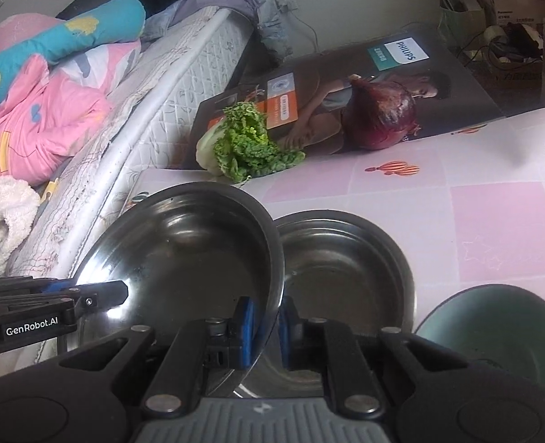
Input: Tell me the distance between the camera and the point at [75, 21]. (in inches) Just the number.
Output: 29.6
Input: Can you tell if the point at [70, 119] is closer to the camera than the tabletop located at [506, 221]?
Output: No.
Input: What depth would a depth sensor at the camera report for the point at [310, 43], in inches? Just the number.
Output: 60.4
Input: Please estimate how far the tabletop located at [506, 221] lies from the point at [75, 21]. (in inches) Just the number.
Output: 44.0
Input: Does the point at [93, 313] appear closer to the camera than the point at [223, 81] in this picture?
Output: Yes.
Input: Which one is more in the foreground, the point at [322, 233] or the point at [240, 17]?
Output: point at [322, 233]
